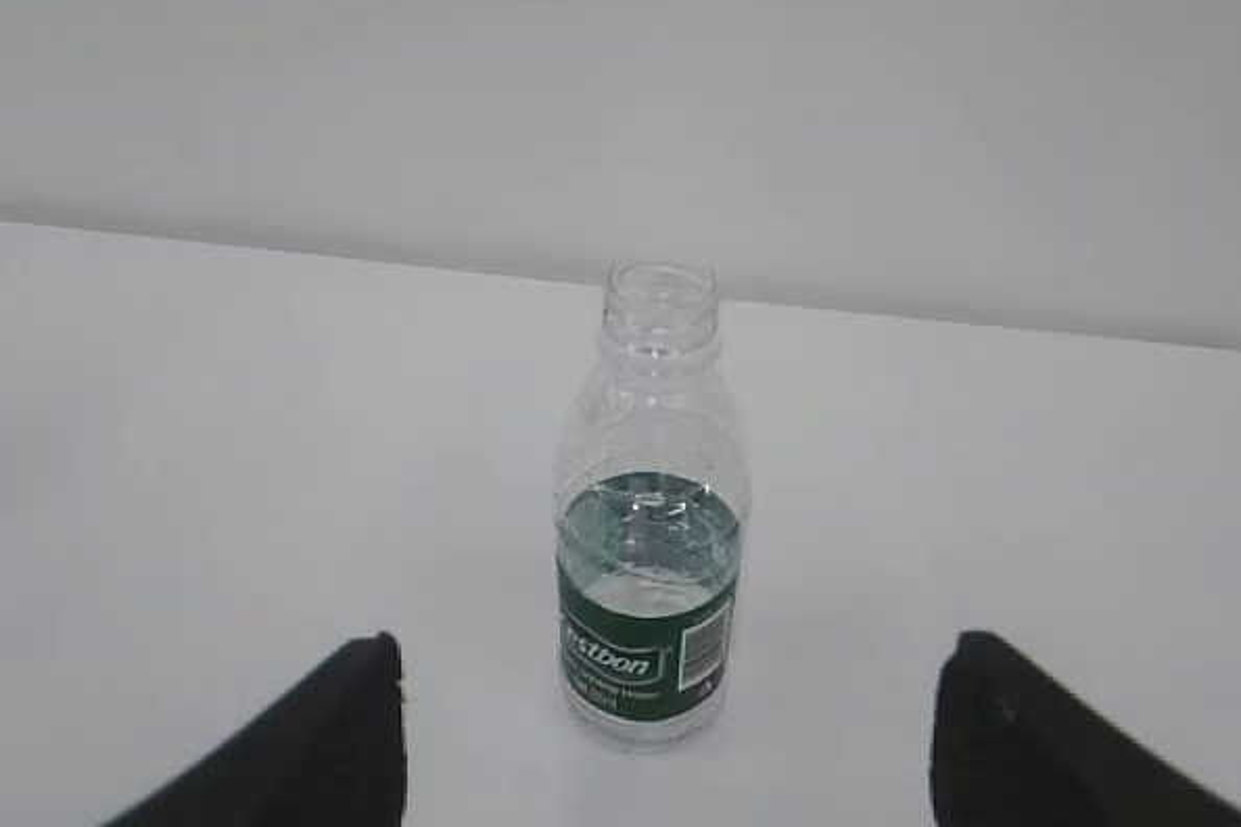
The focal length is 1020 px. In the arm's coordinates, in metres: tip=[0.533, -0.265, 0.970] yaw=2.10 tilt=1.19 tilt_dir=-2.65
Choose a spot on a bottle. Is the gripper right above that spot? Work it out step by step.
Bottle: pixel (652, 491)
Where the gripper would land: below the picture
Error right in the picture ≈ 0.009 m
Error up in the picture ≈ 0.118 m
Picture right, in the arm's axes = (cos(yaw), sin(yaw)) = (cos(2.10), sin(2.10)) = (-0.505, 0.863)
Picture up, in the arm's axes = (-sin(yaw), cos(yaw)) = (-0.863, -0.505)
Move = error right × picture right + error up × picture up = 0.009 × (-0.505, 0.863) + 0.118 × (-0.863, -0.505) = (-0.106, -0.052) m
Goal = tip + move = (0.533, -0.265) + (-0.106, -0.052) = (0.427, -0.317) m
Distance to move = √((-0.106)² + (-0.052)²) = 0.118 m
Lined up (within 0.02 m)? 0.118 ≥ 0.02, so no
